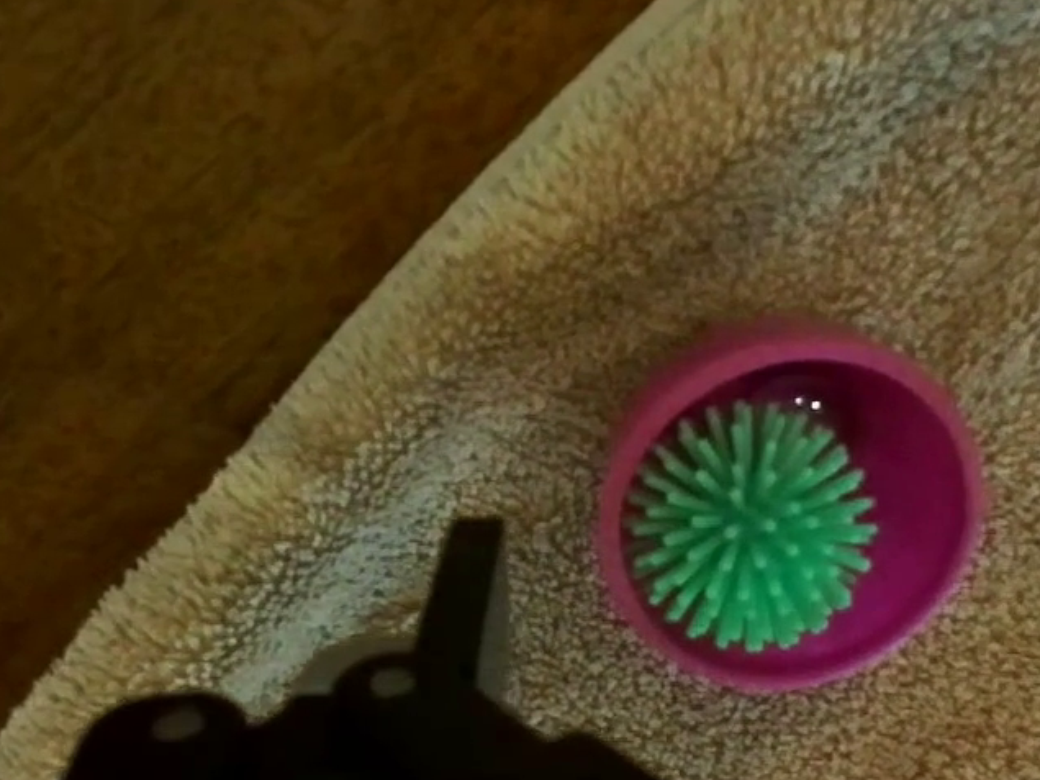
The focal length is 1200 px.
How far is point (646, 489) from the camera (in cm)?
18.3
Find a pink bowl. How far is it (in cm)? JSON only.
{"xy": [924, 503], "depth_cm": 18.6}
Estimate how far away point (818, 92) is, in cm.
18.1
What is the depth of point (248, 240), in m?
0.193
